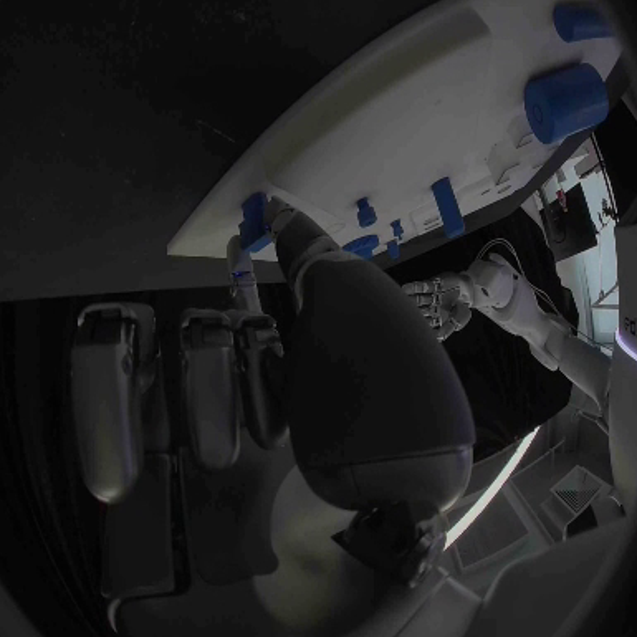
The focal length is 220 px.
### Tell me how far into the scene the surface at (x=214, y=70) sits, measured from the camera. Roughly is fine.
5 centimetres

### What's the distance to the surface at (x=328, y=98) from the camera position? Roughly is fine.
7 centimetres

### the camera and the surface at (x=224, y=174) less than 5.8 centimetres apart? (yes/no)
No

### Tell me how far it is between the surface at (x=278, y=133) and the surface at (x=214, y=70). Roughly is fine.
4 centimetres

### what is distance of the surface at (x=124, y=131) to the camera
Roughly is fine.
5 centimetres

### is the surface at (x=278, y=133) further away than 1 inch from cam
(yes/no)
Yes

